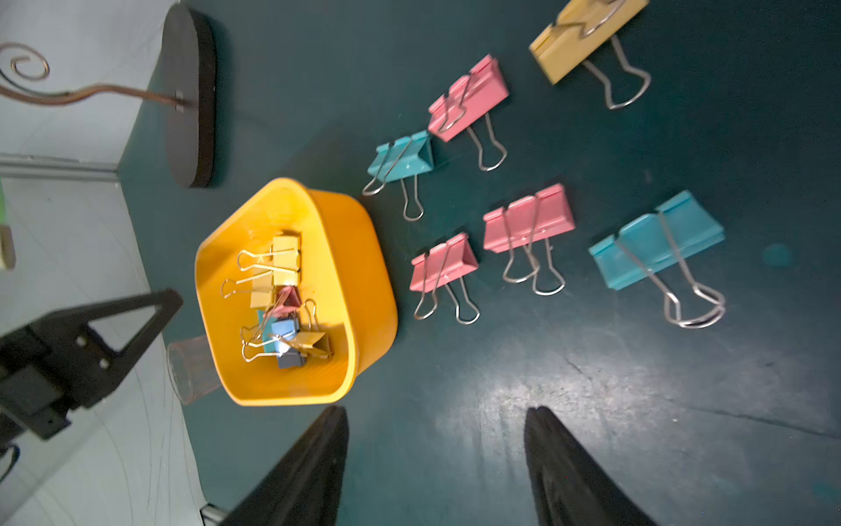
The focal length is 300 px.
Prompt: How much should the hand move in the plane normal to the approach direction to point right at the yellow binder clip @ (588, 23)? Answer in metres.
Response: right 0.082 m, up 0.121 m

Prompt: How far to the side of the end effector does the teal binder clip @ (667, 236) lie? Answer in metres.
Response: right 0.113 m

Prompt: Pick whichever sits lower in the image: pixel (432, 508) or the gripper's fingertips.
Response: pixel (432, 508)

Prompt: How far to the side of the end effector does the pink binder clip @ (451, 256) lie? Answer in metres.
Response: right 0.015 m

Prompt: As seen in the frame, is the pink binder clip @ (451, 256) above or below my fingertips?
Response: above

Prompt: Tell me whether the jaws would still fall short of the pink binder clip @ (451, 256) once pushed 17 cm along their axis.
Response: no

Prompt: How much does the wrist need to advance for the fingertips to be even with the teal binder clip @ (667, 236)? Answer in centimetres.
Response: about 6.9 cm

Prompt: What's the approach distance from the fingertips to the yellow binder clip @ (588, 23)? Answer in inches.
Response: about 5.0 in

